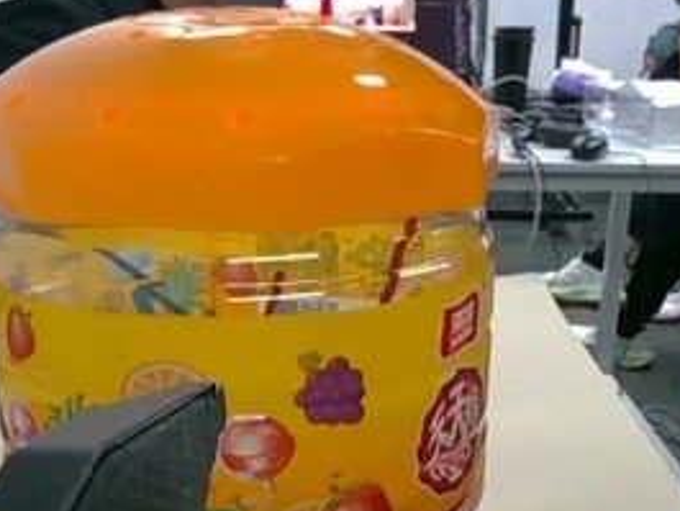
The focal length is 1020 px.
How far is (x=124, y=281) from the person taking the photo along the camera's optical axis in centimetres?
23.5

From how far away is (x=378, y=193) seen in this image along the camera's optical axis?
22.7 centimetres

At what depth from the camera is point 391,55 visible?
25.1 cm

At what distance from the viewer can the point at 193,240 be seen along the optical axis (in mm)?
228

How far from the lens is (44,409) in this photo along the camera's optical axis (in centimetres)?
25.2

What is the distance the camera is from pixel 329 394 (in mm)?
233

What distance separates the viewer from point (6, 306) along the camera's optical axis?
0.257 meters

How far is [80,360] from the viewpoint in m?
0.243

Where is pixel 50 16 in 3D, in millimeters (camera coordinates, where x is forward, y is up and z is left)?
(1175, 253, 305)

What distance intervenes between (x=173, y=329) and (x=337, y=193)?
0.156 ft

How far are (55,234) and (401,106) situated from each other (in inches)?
3.29

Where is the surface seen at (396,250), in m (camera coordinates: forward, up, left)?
(0.233, 0.001, -0.013)

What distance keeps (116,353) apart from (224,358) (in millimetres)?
26

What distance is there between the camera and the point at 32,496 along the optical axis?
0.240 ft

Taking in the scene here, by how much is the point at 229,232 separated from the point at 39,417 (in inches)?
2.80

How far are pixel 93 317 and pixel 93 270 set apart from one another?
11 mm

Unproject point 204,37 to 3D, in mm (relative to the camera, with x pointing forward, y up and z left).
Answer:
(253, 51, 31)

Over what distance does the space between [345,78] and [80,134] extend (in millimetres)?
59
